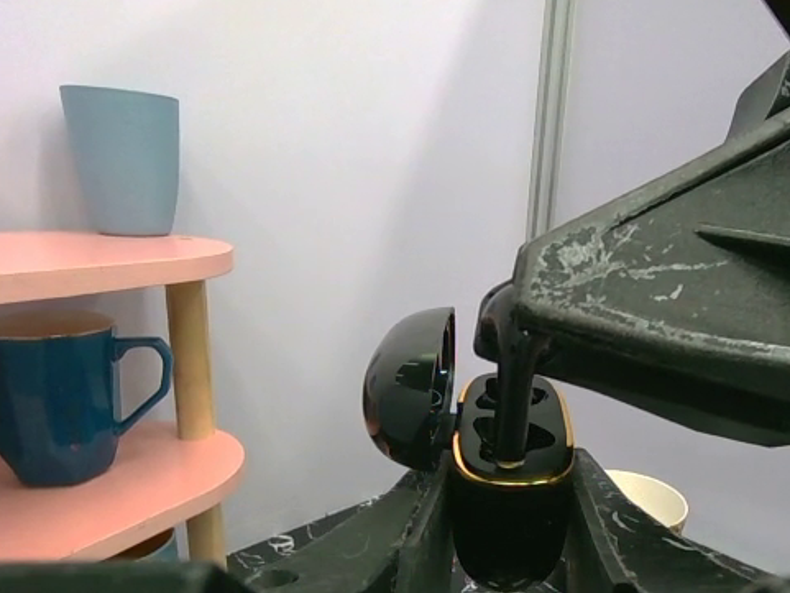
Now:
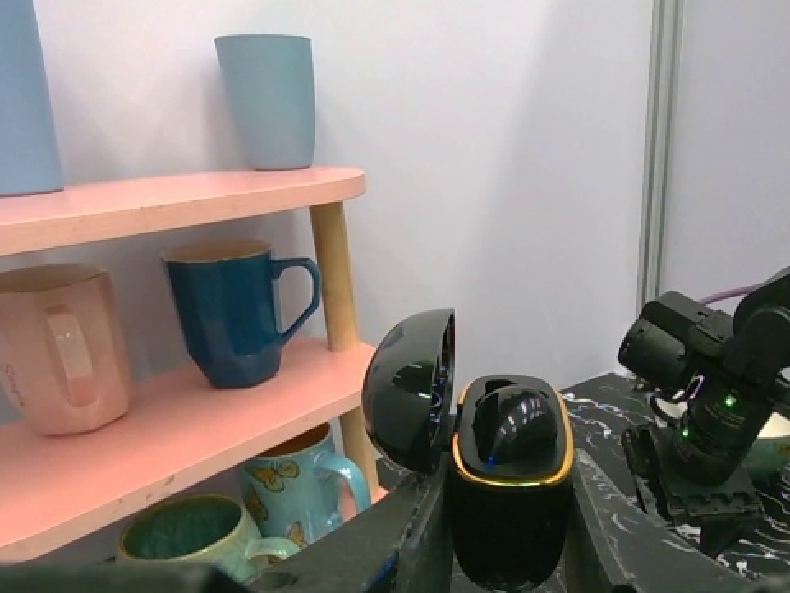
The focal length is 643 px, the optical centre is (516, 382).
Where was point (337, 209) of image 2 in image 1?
[198, 287]
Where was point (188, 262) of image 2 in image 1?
[3, 338]
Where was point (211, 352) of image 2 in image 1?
[24, 444]
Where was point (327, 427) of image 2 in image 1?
[170, 533]
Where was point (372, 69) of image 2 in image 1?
[247, 138]
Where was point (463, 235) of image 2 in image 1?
[339, 314]
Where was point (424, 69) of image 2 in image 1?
[305, 143]
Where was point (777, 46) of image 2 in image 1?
[650, 155]
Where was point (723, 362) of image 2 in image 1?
moved
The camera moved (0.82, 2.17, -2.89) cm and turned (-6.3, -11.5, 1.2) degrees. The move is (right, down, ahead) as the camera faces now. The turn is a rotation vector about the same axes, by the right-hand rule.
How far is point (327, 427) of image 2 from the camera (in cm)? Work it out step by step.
Match in image 1: (170, 533)
Lens distortion: small
Without the rotation = (170, 533) rotated by (6.3, 11.5, -1.2) degrees = (329, 456)
Parallax in y = 456 - 427 = 29 px
Pixels from centre = 456 - 382 = 74 px
Depth = (focal length · move down - pixels from centre · move ahead) / parallax = (643 · 2.17 - 74 · (-2.89)) / 29 = (1395.31 - (-213.86)) / 29 = 1609.17 / 29 = 55.5 cm
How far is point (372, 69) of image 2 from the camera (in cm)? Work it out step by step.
Match in image 1: (247, 138)
Lens distortion: small
Without the rotation = (247, 138) rotated by (6.3, 11.5, -1.2) degrees = (374, 76)
Parallax in y = 76 - 69 = 7 px, too small to triangulate
Depth ≈ 65.1 cm
